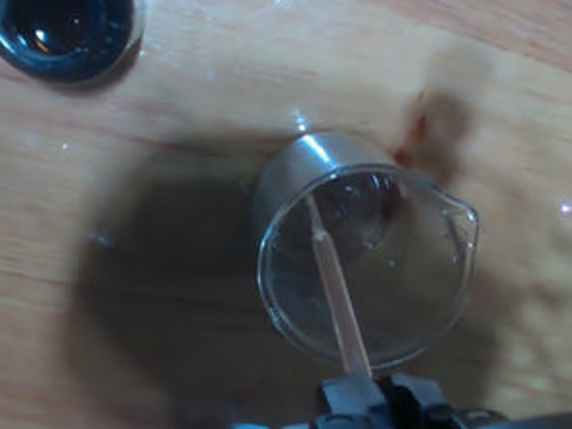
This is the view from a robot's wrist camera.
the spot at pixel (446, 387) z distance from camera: 45.2 cm
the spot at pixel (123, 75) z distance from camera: 39.7 cm
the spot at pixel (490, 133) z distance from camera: 42.1 cm
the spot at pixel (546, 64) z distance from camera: 41.6 cm
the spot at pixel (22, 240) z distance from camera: 41.1 cm
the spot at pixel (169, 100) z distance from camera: 40.2 cm
